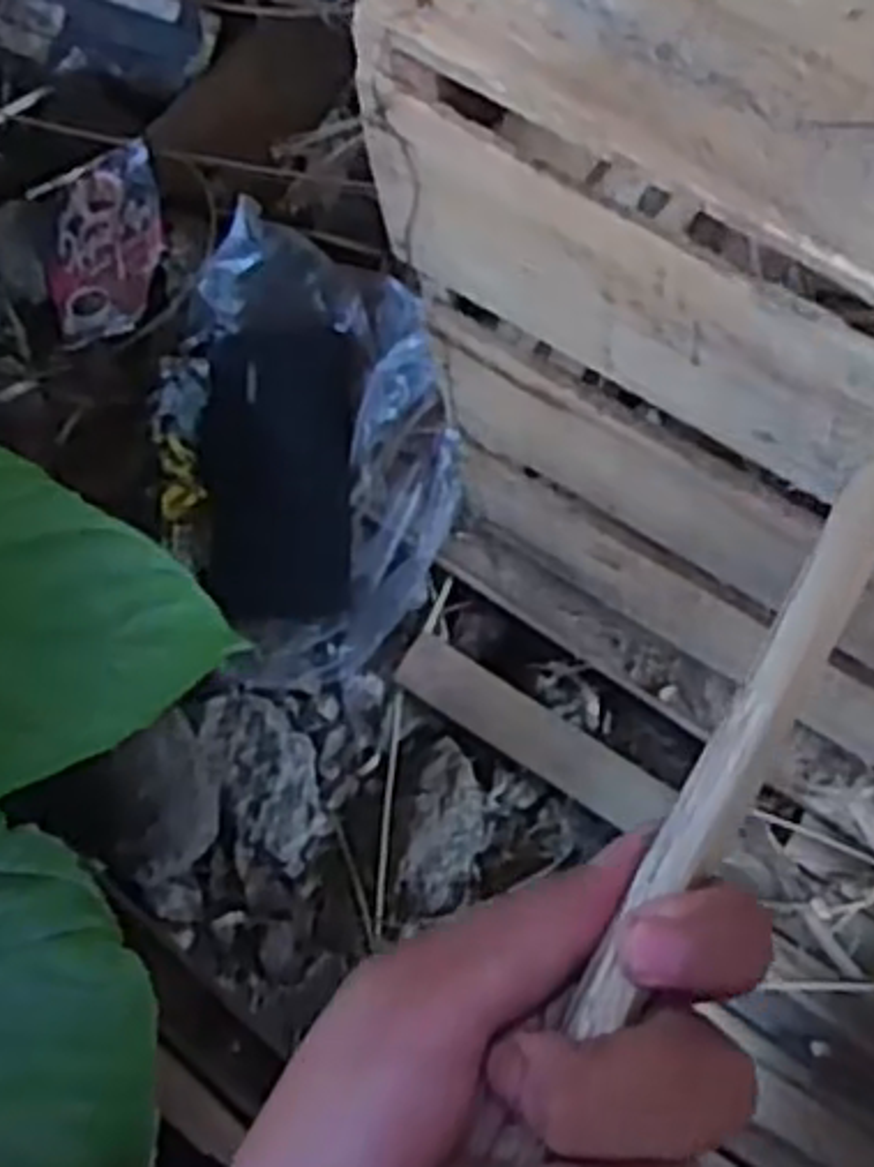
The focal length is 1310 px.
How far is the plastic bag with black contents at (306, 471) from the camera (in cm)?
72.3
